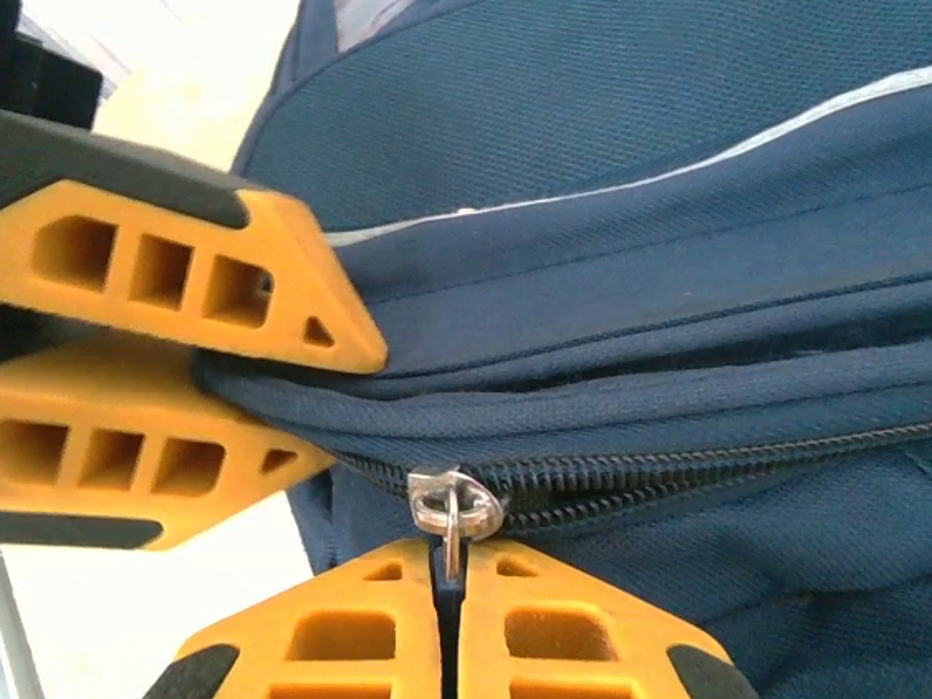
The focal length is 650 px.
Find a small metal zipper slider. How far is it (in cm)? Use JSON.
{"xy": [451, 506], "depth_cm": 8.9}
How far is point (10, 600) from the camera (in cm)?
34.2
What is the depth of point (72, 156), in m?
0.083
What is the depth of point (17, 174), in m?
0.082
